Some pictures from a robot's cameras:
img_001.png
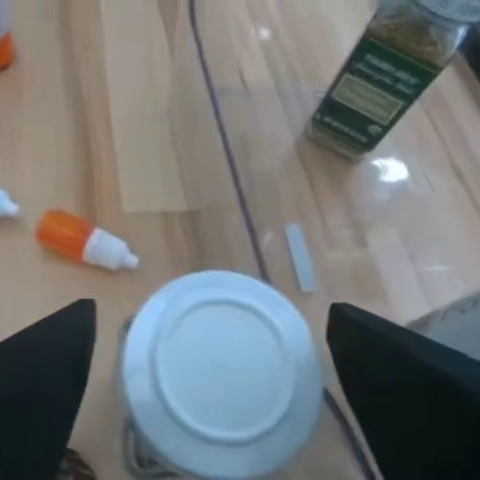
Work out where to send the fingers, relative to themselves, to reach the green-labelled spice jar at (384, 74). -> Right 9 cm, up 6 cm and forward 14 cm
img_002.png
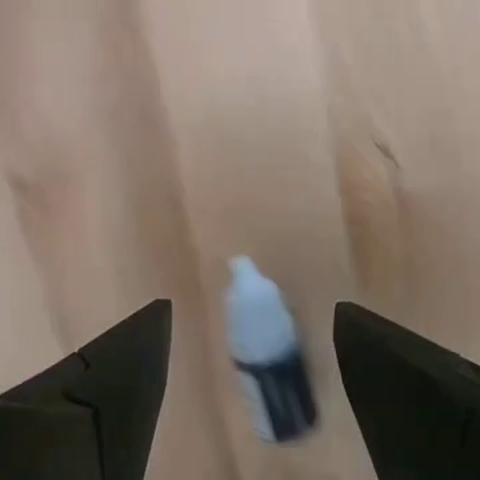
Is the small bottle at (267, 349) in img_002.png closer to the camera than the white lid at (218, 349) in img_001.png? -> No
